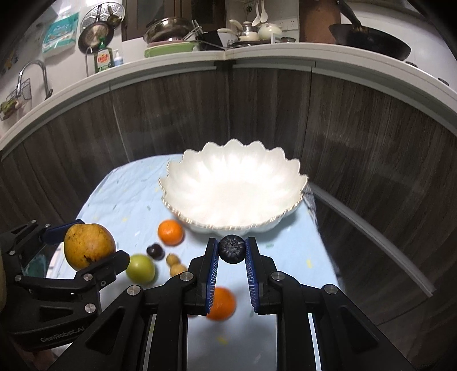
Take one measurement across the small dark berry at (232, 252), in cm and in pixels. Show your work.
True size ≈ 2.0 cm
Endpoints: (232, 234), (232, 263)
Size in pixels = 263 − 234 = 29 px
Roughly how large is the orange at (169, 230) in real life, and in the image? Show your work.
True size ≈ 4.8 cm
Endpoints: (162, 221), (179, 244)
Size in pixels = √((179 − 162)² + (244 − 221)²) = 29 px
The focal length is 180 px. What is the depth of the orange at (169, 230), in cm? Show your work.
Distance = focal length × true size / size in pixels = 180 × 4.8 / 29 = 29.8 cm
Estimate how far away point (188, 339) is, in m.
0.166
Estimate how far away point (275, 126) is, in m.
0.510
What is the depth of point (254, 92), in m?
0.513
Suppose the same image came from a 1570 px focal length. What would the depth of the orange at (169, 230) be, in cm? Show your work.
Distance = focal length × true size / size in pixels = 1570 × 4.8 / 29 = 259.9 cm
